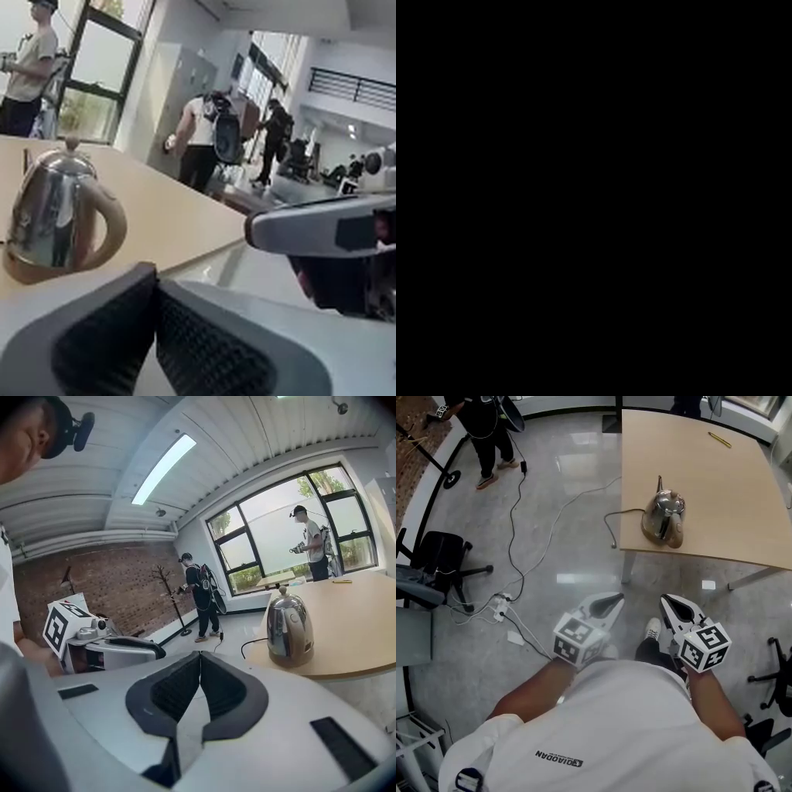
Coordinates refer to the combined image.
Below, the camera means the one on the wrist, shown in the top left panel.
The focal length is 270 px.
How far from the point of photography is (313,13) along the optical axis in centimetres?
301.3

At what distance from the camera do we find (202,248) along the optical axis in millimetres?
736

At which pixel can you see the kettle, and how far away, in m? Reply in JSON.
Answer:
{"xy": [59, 213], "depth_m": 0.381}

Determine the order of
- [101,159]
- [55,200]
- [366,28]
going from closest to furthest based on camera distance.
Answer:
[55,200]
[101,159]
[366,28]

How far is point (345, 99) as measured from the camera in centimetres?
562.1

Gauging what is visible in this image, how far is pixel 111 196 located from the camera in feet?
1.25

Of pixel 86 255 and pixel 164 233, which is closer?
pixel 86 255

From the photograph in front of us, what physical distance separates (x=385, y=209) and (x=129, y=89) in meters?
3.49

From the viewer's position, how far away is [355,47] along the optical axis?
5.41m

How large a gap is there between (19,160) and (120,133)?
8.640 feet

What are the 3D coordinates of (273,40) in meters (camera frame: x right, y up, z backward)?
(1.564, 3.001, -4.794)

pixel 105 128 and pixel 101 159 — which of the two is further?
pixel 105 128

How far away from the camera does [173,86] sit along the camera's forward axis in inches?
116.25

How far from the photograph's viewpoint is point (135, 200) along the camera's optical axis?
0.90 m

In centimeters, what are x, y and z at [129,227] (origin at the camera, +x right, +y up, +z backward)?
(-17.4, -8.1, -70.0)

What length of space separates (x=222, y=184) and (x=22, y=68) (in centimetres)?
328.1

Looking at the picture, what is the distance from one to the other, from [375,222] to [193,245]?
597 millimetres

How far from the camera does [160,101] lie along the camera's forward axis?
2.98 m
